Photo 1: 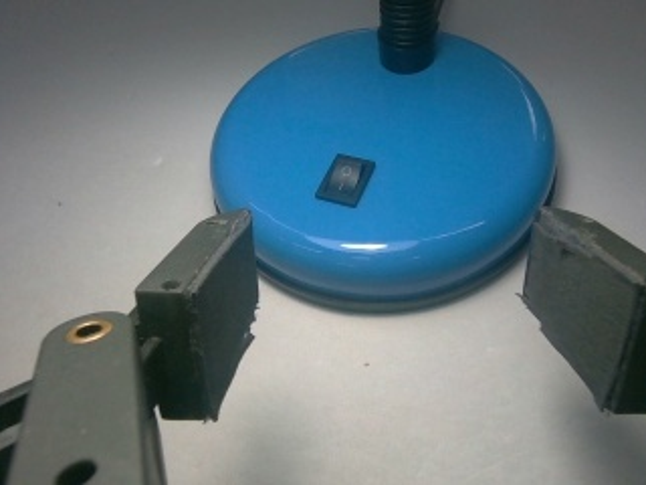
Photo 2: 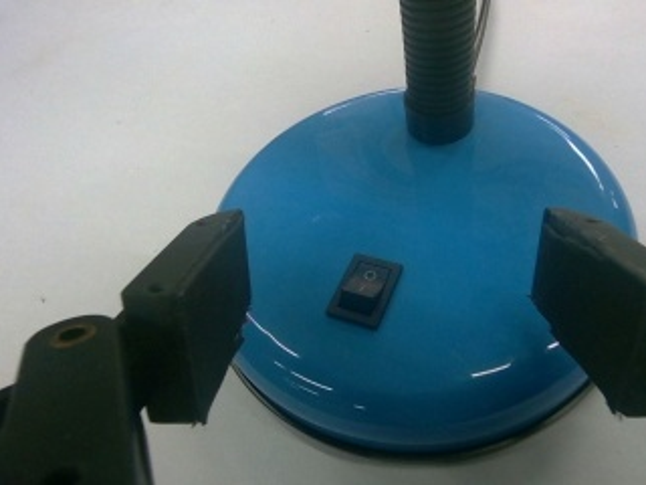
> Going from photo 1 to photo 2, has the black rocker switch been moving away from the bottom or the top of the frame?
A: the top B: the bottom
A
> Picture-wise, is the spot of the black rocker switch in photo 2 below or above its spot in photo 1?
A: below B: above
A
